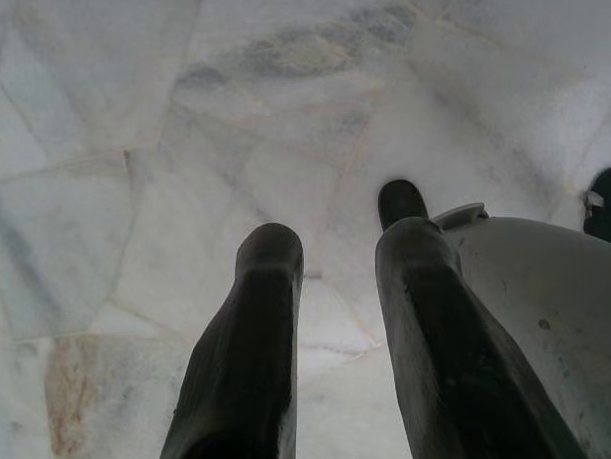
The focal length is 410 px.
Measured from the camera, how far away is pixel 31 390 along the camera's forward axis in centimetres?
76.7

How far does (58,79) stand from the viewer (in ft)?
2.184

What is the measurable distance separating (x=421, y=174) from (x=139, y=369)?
57.7 cm

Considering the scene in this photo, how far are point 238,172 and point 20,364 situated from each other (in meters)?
0.568

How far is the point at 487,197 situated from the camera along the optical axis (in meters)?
0.568

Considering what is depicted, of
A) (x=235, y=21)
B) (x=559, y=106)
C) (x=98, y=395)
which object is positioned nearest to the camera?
(x=559, y=106)

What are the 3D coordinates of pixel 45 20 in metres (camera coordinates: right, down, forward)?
(-0.420, -0.337, 0.651)

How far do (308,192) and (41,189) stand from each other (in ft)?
1.544

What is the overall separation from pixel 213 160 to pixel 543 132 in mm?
477

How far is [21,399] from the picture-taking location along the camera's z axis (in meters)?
0.776

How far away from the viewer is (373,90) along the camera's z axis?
572 mm

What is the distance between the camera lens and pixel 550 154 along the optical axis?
54.6 cm

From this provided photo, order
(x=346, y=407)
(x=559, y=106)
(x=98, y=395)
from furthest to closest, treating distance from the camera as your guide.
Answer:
(x=98, y=395) > (x=346, y=407) > (x=559, y=106)

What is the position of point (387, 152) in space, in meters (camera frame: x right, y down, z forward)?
(0.119, -0.112, 0.581)

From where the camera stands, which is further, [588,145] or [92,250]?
[92,250]

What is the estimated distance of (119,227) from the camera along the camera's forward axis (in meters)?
0.678

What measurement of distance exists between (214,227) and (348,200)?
217 millimetres

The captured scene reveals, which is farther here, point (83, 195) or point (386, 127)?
point (83, 195)

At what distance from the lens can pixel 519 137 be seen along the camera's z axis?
0.550 meters

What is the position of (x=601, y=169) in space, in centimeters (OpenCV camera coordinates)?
(40.2, -8.2, 53.8)

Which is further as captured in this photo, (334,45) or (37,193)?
(37,193)

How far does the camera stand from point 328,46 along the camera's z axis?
574 mm

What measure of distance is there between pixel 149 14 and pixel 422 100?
43.4 centimetres
